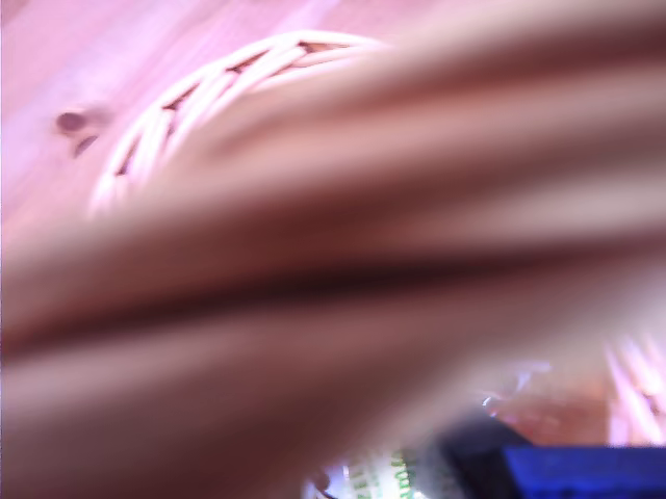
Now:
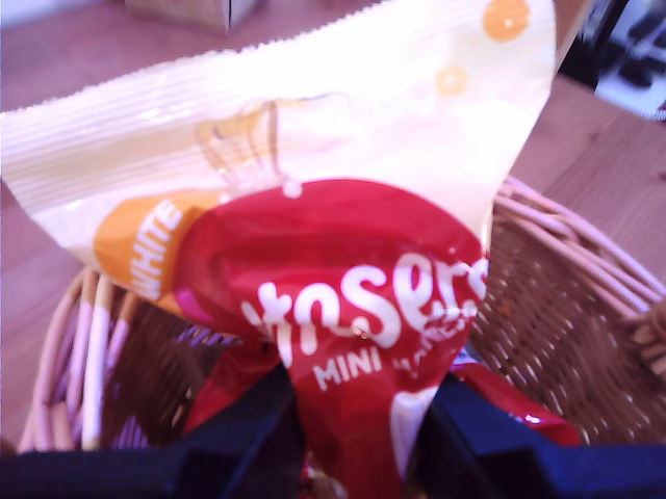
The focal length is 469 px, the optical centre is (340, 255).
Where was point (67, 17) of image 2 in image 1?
out of view
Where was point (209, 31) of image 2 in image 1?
out of view
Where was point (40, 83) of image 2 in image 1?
out of view
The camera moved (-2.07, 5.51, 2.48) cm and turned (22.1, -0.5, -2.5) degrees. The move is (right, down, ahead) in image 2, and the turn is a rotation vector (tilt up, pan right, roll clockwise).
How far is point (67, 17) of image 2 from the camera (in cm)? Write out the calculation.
In image 1: out of view, so can't triangulate
Depth ≈ 34.2 cm
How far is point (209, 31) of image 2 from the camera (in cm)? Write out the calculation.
In image 1: out of view, so can't triangulate
Depth ≈ 34.9 cm
